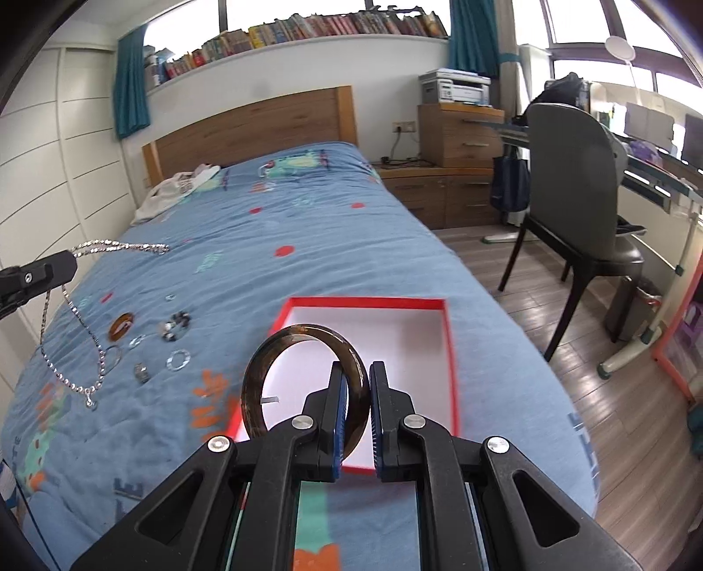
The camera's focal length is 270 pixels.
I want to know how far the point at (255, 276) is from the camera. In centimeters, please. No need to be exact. Estimated at 49cm.
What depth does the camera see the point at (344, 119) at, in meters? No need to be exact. About 1.49m.
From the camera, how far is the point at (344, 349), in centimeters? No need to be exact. Around 12cm.
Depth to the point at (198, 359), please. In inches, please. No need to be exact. Around 13in.
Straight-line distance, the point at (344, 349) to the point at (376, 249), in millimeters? That's roughly 419mm.
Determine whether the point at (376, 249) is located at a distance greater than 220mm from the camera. Yes.
